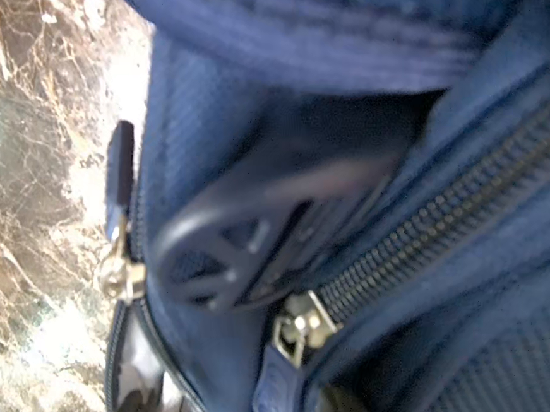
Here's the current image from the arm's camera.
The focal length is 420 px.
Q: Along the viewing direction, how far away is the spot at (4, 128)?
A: Around 163 millimeters.
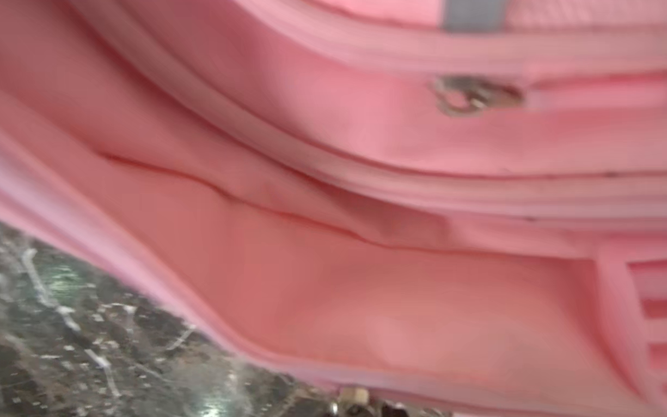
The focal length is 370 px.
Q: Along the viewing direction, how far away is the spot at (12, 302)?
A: Around 217 millimeters.
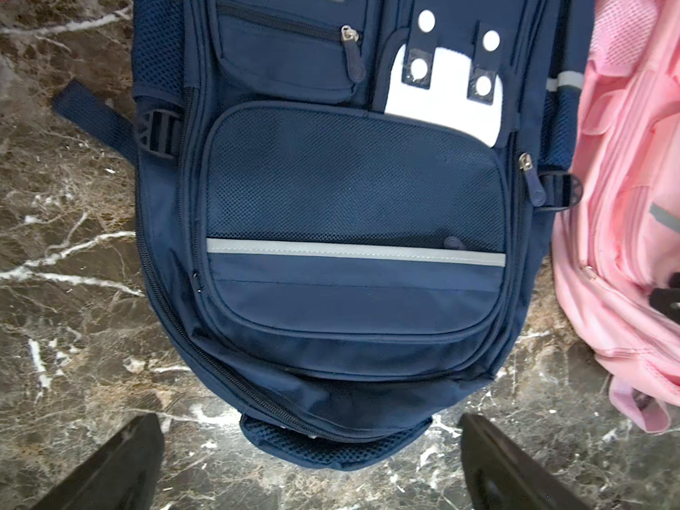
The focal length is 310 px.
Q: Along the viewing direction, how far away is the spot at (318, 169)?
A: Around 231 millimeters.
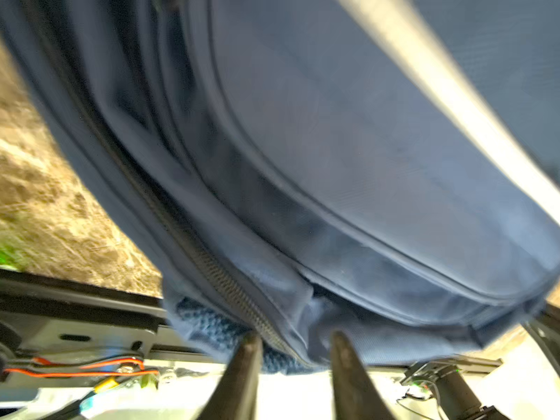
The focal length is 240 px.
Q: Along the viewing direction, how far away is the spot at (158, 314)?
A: Around 174 millimeters.
